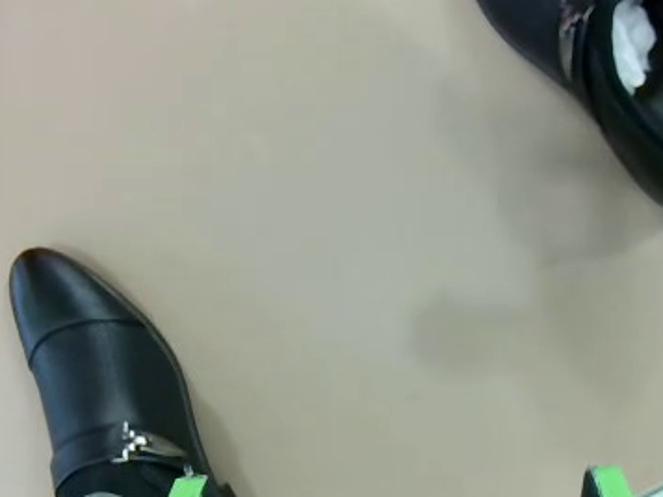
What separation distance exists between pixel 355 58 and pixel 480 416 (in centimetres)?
23.7

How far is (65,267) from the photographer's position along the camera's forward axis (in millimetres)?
427

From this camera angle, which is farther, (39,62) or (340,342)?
(39,62)

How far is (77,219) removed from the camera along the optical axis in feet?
1.486

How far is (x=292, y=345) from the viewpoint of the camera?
421mm

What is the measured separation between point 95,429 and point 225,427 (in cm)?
9.3

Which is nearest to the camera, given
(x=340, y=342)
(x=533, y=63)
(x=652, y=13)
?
(x=652, y=13)

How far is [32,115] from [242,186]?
17.9 centimetres

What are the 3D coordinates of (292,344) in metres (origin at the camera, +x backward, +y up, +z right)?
(-0.421, -0.060, -0.025)

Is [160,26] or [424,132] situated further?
[160,26]

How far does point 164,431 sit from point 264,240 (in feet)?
0.438

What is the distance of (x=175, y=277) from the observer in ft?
1.435

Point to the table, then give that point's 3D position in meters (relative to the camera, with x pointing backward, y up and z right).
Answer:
(353, 171), at (-0.415, 0.048, 0.013)

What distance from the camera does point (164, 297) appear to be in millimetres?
439

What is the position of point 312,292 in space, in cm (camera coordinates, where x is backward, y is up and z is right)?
(-41.9, -2.7, -1.2)

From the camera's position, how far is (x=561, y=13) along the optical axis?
0.323 metres

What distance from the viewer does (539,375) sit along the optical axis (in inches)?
15.36

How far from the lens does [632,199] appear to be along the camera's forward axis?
380mm
